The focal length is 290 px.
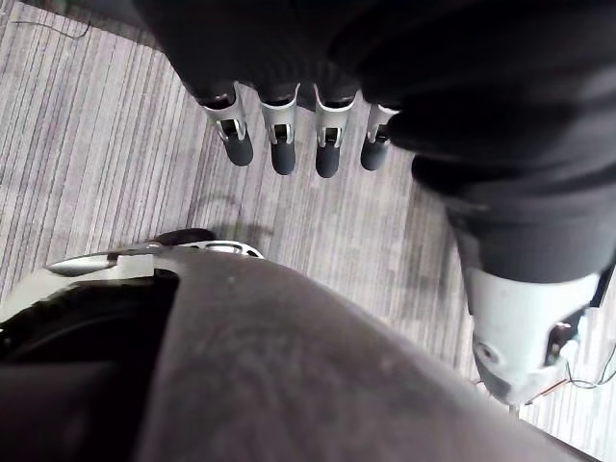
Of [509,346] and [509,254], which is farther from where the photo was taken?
[509,346]

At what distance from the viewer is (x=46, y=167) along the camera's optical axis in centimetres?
48.9

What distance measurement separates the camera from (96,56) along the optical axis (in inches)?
20.38

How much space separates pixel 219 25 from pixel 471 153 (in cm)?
6.3

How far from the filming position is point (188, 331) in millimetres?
79

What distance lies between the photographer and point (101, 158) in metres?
0.521

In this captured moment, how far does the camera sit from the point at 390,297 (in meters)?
0.759

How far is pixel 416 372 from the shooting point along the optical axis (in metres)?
0.066

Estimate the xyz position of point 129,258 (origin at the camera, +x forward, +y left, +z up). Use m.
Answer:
(0.120, 0.077, -0.008)

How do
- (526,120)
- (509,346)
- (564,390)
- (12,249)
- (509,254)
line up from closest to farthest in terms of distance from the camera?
(526,120)
(509,254)
(509,346)
(12,249)
(564,390)

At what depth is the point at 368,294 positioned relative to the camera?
0.735 metres

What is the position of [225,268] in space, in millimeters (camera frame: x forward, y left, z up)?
(116, 36, -11)

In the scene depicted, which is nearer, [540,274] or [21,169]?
[540,274]

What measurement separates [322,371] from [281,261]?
594 mm

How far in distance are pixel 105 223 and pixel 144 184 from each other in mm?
97

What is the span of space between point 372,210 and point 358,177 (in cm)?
9.1

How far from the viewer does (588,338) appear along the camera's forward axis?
105.8 cm

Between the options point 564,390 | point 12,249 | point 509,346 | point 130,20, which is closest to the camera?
point 509,346

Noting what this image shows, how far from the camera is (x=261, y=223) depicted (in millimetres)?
636

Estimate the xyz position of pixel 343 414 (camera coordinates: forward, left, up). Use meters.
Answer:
(0.055, -0.005, -0.033)

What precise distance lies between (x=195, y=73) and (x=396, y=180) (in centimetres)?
74.3

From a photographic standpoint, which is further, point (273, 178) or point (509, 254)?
point (273, 178)

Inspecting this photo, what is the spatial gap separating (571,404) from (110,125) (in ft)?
5.136
